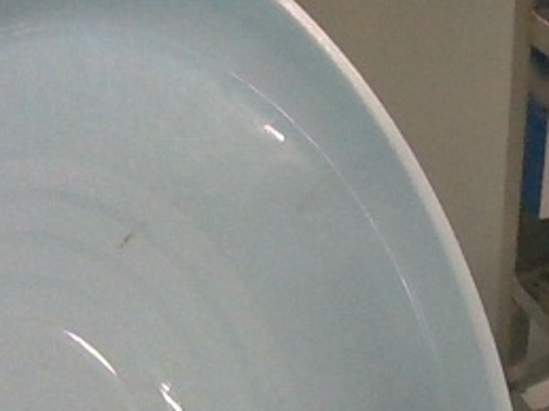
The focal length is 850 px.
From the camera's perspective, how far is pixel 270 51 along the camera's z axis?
0.113 meters

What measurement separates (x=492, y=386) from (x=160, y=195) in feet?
0.207

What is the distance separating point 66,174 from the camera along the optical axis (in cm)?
14.2

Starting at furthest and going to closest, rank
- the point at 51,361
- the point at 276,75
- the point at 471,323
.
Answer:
the point at 51,361, the point at 276,75, the point at 471,323

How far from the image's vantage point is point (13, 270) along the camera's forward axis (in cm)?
14.6

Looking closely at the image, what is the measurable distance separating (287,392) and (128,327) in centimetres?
2.9

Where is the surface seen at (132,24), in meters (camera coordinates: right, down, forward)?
(-0.020, -0.025, 0.133)

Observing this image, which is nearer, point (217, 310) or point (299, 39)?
point (299, 39)

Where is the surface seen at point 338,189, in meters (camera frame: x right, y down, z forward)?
(0.008, -0.002, 0.111)

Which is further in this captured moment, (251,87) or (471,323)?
(251,87)

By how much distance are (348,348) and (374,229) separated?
0.018m

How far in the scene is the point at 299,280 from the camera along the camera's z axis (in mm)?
116

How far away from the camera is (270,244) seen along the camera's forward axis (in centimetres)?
11.9

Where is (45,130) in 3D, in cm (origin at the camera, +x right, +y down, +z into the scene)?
(-3.5, -1.1, 14.4)

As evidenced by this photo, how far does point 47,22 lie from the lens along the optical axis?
0.142 metres

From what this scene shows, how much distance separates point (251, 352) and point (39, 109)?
54mm

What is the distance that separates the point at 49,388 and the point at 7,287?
0.019 m

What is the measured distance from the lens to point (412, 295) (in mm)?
96

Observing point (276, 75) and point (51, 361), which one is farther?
point (51, 361)

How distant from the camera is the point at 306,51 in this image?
0.102m

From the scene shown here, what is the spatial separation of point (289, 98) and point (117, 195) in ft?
0.118

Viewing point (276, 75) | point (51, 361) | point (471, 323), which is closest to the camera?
point (471, 323)

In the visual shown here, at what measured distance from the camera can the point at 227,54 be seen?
12.1cm
